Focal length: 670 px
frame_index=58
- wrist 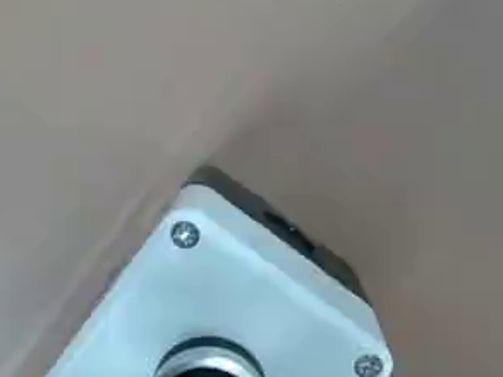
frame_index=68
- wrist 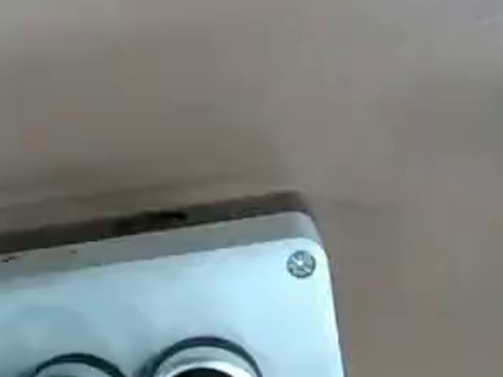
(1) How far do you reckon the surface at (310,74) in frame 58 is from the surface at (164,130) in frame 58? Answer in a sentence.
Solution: Going straight from the surface at (310,74) in frame 58 to the surface at (164,130) in frame 58 covers 2.0 inches.
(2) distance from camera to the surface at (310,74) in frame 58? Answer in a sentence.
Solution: Seen from the camera, the surface at (310,74) in frame 58 lies at a depth of 8.5 inches.
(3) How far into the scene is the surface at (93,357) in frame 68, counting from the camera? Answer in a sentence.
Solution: The picture puts the surface at (93,357) in frame 68 at a depth of 6.2 inches.
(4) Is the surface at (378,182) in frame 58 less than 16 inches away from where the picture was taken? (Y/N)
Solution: Y.
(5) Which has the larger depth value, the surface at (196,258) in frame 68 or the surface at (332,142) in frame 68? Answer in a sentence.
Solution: Comparing the surface at (332,142) in frame 68 and the surface at (196,258) in frame 68, the more distant object is the surface at (332,142) in frame 68.
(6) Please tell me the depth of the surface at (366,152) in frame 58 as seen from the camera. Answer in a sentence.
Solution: Measured from the camera, the surface at (366,152) in frame 58 is 8.6 inches away.
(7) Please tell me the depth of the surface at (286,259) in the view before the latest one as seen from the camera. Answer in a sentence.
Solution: The surface at (286,259) in the view before the latest one has a depth from the camera of 6.5 inches.
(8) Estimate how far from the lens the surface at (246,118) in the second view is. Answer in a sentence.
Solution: From where the picture was taken, the surface at (246,118) in the second view is about 8.7 inches away.
